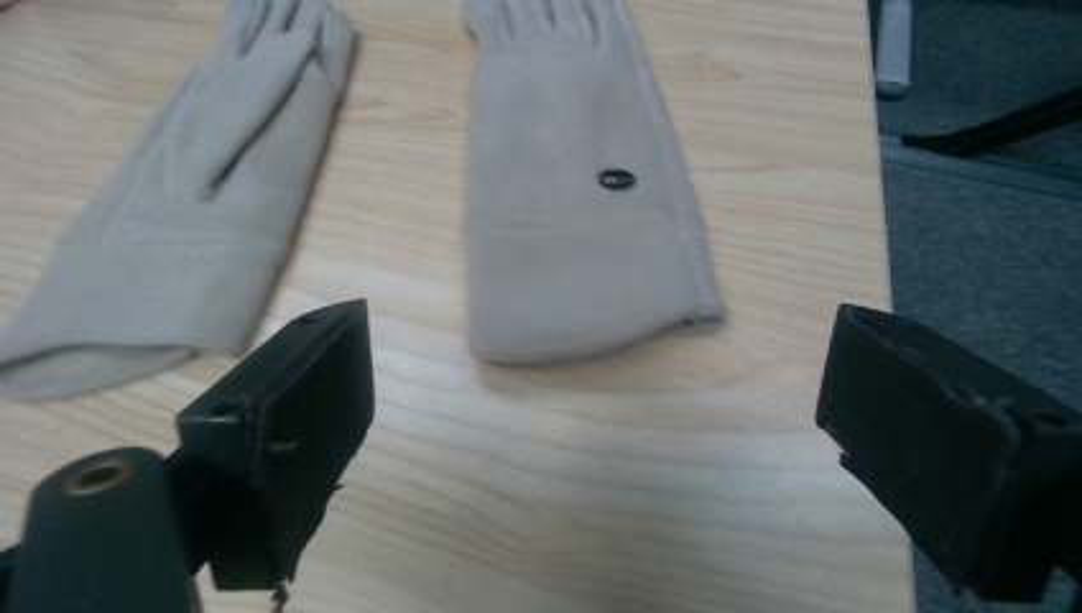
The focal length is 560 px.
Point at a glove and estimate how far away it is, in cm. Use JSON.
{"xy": [590, 274], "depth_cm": 19.4}
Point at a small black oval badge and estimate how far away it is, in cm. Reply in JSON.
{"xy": [618, 180], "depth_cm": 21.4}
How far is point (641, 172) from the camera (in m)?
0.218
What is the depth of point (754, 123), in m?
0.249
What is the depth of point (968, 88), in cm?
124.2
